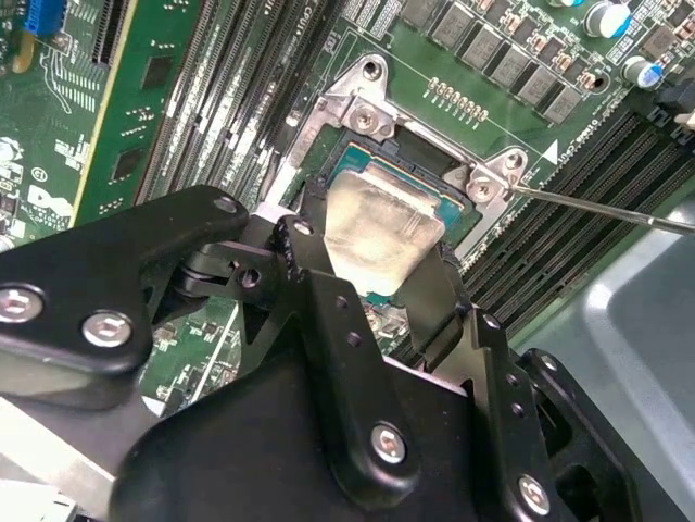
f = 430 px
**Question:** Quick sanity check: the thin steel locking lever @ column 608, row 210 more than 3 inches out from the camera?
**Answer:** yep

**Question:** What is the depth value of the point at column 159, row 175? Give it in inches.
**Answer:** approx. 5.7 inches

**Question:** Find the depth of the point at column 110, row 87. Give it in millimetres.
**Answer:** approx. 99 millimetres

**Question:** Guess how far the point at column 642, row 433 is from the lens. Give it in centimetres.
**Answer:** approx. 13.4 centimetres

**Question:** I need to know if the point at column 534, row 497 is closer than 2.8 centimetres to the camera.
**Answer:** nope

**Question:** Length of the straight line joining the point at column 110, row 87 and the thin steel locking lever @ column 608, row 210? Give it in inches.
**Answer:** approx. 4.9 inches

